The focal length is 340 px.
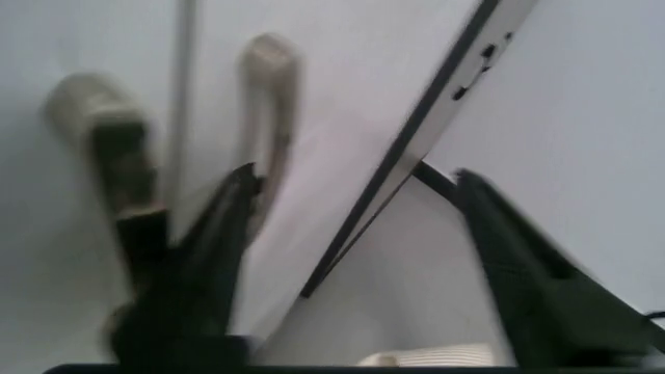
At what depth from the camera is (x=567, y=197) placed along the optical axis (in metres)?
1.006

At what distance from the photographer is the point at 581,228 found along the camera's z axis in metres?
1.029

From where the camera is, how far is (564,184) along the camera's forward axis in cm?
99.8

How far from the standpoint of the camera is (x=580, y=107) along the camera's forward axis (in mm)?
909

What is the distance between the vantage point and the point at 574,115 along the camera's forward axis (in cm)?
92.2

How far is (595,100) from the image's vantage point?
35.01 inches
